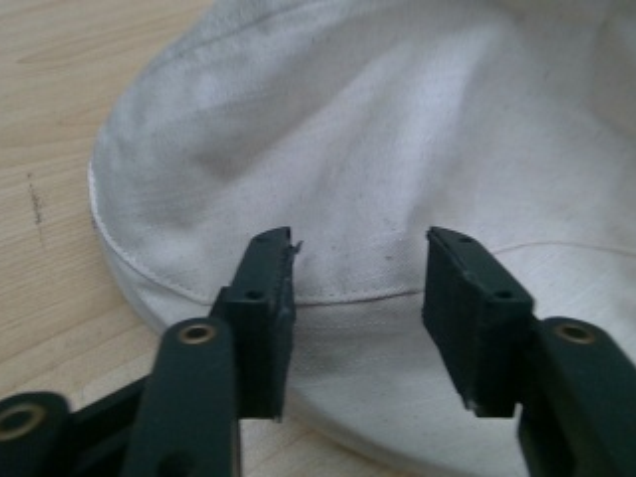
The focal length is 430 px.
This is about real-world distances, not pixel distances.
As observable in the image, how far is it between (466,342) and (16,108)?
23.6 centimetres

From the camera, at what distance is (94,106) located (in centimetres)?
21.4

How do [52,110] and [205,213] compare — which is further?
[52,110]

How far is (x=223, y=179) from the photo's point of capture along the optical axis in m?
0.15

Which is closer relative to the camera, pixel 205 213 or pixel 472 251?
pixel 472 251

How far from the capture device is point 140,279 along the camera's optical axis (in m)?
0.15

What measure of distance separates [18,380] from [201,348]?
0.12 metres

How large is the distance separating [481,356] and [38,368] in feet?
0.49

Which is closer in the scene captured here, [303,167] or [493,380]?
[493,380]

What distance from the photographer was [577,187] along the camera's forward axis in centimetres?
16.5

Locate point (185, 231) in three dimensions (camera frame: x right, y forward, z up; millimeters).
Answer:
(-46, 149, 2)

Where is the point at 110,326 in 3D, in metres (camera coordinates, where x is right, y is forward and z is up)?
(-0.076, 0.157, -0.032)

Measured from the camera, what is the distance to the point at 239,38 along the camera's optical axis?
135mm

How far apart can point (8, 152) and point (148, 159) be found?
10.3 centimetres

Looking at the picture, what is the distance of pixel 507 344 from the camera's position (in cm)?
7.3

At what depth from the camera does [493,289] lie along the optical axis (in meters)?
0.07

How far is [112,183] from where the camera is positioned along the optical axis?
147 mm

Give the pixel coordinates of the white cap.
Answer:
[412,169]
